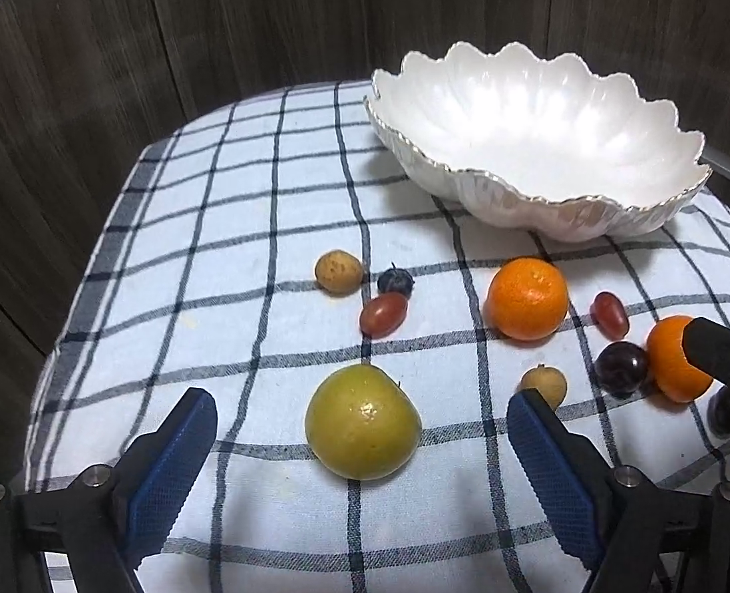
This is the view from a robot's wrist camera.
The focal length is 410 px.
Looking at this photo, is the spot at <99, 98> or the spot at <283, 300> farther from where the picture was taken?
the spot at <99, 98>
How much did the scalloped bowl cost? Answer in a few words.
Can't tell from the photo.
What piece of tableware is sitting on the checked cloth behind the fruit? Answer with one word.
Bowl
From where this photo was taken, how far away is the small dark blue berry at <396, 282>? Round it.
approx. 23 cm
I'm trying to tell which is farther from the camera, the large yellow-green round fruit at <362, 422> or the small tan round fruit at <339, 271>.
the small tan round fruit
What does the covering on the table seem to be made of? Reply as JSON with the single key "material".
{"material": "fabric"}
